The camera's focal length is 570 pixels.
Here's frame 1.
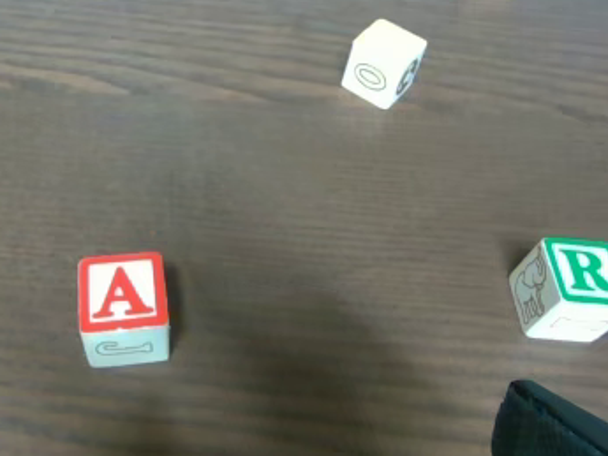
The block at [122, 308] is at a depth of 18.7 centimetres.
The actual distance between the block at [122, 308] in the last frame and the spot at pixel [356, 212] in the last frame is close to 12.4 centimetres.
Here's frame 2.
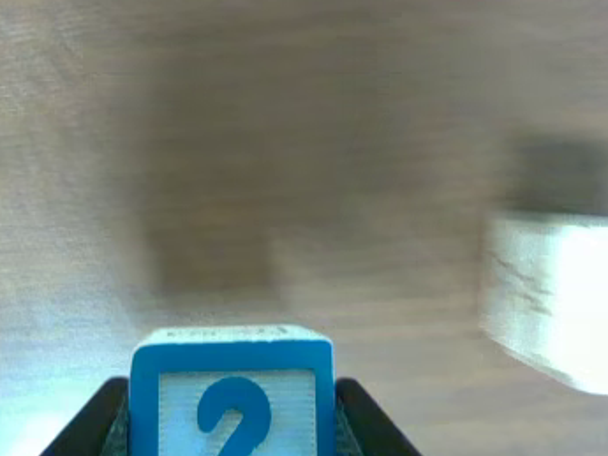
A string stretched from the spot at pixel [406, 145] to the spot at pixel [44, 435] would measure 11.7 centimetres.
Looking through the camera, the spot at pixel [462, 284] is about 15.3 centimetres away.
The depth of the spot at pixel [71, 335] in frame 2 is 13.7 centimetres.
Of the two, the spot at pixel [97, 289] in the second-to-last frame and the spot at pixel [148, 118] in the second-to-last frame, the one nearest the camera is the spot at pixel [97, 289] in the second-to-last frame.
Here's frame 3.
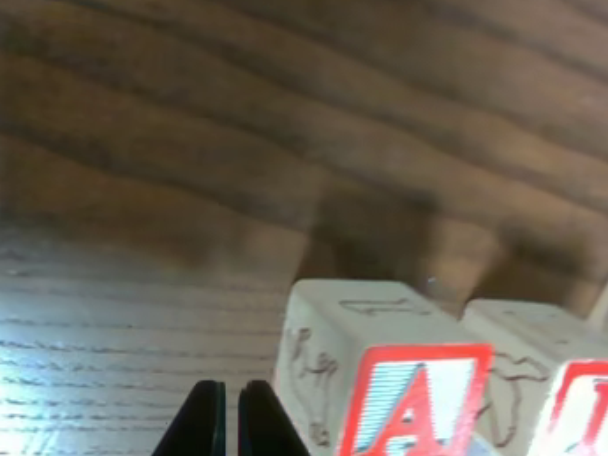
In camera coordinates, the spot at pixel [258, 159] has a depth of 11.4 centimetres.
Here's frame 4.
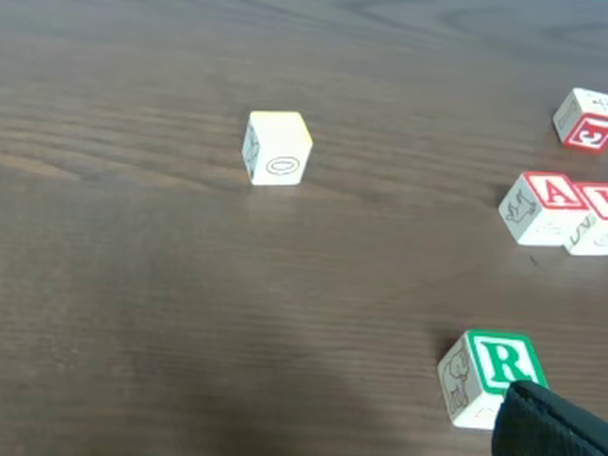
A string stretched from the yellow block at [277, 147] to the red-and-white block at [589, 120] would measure 23.4 centimetres.
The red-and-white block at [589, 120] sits 41.5 centimetres from the camera.
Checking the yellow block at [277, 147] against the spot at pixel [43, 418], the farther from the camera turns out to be the yellow block at [277, 147].
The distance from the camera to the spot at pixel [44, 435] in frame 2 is 13.7 centimetres.
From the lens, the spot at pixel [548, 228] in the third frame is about 15.4 centimetres away.
